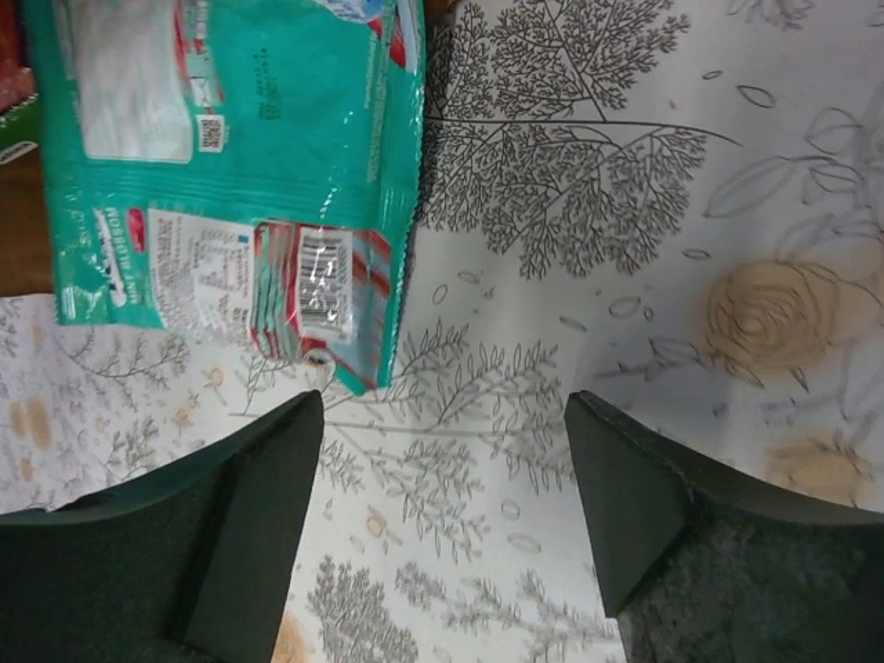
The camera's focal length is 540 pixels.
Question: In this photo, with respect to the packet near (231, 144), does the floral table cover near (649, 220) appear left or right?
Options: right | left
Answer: right

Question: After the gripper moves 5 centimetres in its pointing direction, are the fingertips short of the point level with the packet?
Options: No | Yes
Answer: Yes

